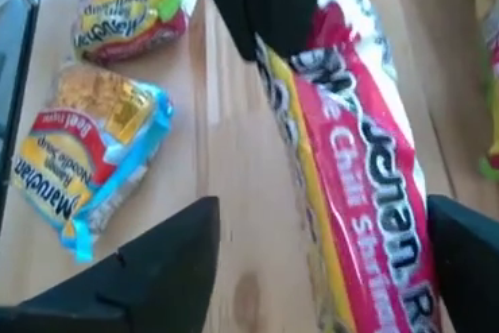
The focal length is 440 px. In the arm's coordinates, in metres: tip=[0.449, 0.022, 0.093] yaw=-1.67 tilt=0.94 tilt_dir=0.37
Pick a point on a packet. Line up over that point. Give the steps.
Packet: at (367, 206)
Going straight down, the gripper lands at: (323, 215)
Error right in the image ≈ 0.016 m
Error up in the image ≈ -0.003 m
Image right, in the arm's axes = (cos(yaw), sin(yaw)) = (cos(-1.67), sin(-1.67)) = (-0.099, -0.995)
Image up, in the arm's axes = (-sin(yaw), cos(yaw)) = (0.995, -0.099)
Move = error right · image right + error up · image up = 0.016 · (-0.099, -0.995) + (-0.003) · (0.995, -0.099) = (-0.005, -0.016) m
Goal = tip + move = (0.449, 0.022) + (-0.005, -0.016) = (0.444, 0.006) m
Distance to move = √((-0.005)² + (-0.016)²) = 0.017 m
Already lined up (within 0.02 m)? 0.017 < 0.02, so yes
